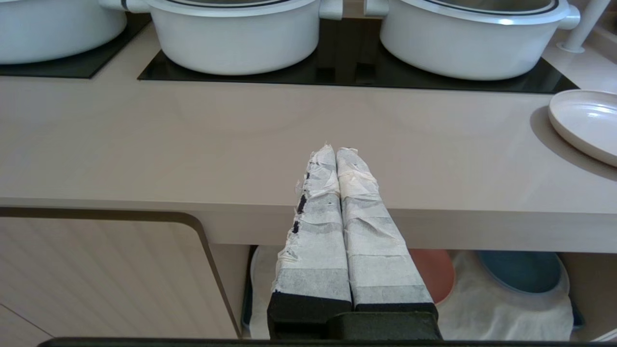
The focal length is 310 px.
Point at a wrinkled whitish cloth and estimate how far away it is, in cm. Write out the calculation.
Pixel: (487, 312)
Edges: (450, 295), (568, 296)
Size in pixels = sqrt((568 - 450)^2 + (296 - 295)^2) = 118 px
Actual size: about 27.5 cm
Distance = focal length * actual size / size in pixels = 310 * 27.5 / 118 = 72.2 cm
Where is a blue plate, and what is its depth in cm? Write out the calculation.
Pixel: (526, 270)
Edges: (488, 271), (560, 273)
Size in pixels = sqrt((560 - 488)^2 + (273 - 271)^2) = 72 px
Actual size: about 17.5 cm
Distance = focal length * actual size / size in pixels = 310 * 17.5 / 72 = 75.3 cm
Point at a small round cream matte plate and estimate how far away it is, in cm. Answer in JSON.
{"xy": [581, 109], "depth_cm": 53.7}
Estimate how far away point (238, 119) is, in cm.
48.2
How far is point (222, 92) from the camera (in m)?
0.54
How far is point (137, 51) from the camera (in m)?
0.64
